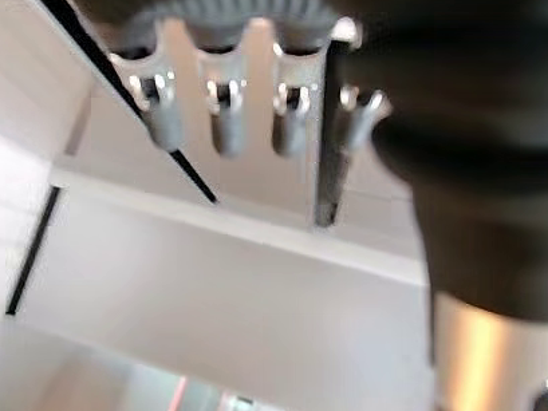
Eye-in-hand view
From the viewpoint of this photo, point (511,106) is 0.06 m away.
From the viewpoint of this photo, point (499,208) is 0.06 m away.
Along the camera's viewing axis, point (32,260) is 1.24 m out.
